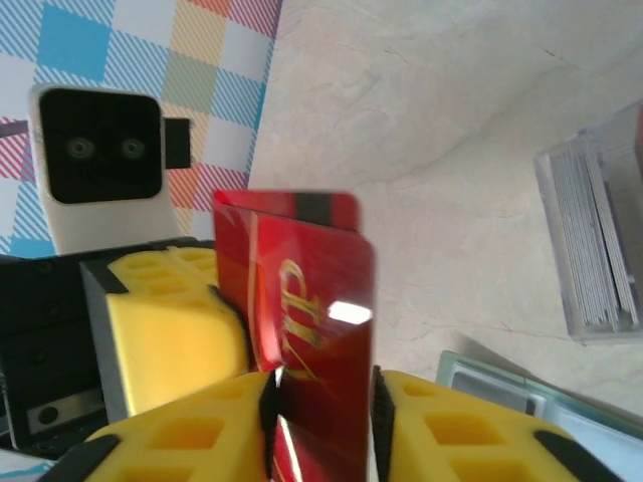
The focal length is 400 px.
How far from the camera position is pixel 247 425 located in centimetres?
6.6

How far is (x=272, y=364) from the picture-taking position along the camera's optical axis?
9.4 centimetres

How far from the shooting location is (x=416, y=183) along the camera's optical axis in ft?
1.189

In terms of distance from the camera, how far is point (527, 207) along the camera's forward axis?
0.270 metres

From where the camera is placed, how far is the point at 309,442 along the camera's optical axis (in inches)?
3.45

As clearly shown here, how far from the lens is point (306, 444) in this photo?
89 millimetres

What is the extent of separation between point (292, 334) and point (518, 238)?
238 millimetres

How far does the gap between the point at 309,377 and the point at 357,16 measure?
0.503 meters

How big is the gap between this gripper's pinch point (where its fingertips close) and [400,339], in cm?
27.7

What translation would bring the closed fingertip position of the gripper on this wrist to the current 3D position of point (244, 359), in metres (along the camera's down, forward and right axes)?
(-0.005, 0.007, -0.020)

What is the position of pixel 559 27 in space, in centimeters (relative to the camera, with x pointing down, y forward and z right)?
(-14.6, 26.6, 16.5)

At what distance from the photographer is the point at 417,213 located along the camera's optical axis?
357 mm

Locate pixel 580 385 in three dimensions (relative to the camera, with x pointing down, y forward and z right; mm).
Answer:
(84, 230, 155)

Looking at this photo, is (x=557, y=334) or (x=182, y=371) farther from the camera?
(x=557, y=334)

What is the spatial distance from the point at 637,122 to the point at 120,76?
0.684m

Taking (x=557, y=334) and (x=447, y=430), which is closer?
(x=447, y=430)

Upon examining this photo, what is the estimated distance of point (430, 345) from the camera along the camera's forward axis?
1.068ft

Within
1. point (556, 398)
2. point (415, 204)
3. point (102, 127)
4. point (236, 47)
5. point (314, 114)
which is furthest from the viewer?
point (236, 47)

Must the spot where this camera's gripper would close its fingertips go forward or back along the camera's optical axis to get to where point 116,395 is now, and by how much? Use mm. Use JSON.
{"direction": "forward", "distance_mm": 23}

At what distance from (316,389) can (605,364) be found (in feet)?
0.712

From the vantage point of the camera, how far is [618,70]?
0.233 metres

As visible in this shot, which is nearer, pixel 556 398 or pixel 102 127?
pixel 102 127

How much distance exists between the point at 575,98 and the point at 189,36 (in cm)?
63.5

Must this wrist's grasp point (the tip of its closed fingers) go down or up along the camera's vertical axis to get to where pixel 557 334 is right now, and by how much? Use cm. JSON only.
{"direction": "down", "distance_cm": 2.3}

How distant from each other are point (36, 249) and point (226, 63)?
1.469 feet

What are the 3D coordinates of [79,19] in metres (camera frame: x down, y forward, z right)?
(-0.340, 0.596, -0.361)

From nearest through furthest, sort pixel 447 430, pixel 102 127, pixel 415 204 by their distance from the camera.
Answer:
1. pixel 447 430
2. pixel 102 127
3. pixel 415 204
